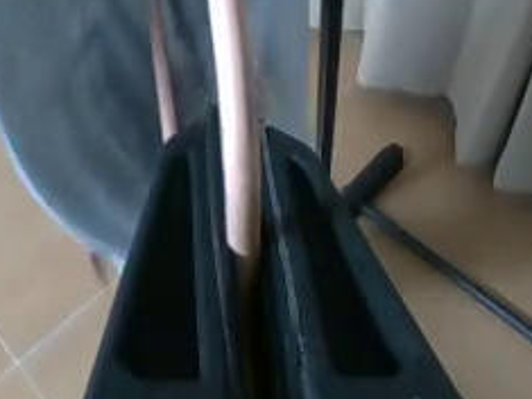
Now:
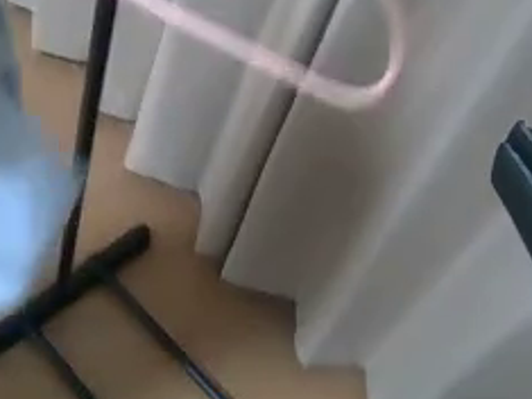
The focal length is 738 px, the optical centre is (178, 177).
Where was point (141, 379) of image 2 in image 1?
[425, 312]
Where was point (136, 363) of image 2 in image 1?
[416, 296]
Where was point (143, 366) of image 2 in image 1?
[424, 298]
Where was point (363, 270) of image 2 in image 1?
out of view
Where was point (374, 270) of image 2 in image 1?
out of view
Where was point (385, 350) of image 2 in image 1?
out of view
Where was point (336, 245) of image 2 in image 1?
out of view
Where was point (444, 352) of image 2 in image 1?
out of view
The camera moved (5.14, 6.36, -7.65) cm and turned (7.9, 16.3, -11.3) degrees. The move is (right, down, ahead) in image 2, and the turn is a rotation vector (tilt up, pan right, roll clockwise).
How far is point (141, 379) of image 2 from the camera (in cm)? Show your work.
In image 1: (425, 312)
Lens distortion: small
With the camera's turn undone = (425, 312) rotated by (-7.9, -16.3, 11.3) degrees = (172, 437)
Shift in y = 437 - 379 = 58 px
Pixels from centre = 437 - 177 = 260 px
Depth = (focal length × move down - pixels from centre × move ahead) / shift = (738 × 6.36 - 260 × (-7.65)) / 58 = (4693.68 - (-1989)) / 58 = 6682.68 / 58 = 115.2 cm
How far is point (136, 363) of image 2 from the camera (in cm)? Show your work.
In image 1: (416, 296)
Lens distortion: small
With the camera's turn undone = (416, 296) rotated by (-7.9, -16.3, 11.3) degrees = (166, 420)
Shift in y = 420 - 363 = 57 px
Pixels from centre = 420 - 177 = 243 px
Depth = (focal length × move down - pixels from centre × move ahead) / shift = (738 × 6.36 - 243 × (-7.65)) / 57 = (4693.68 - (-1858.95)) / 57 = 6552.63 / 57 = 115.0 cm
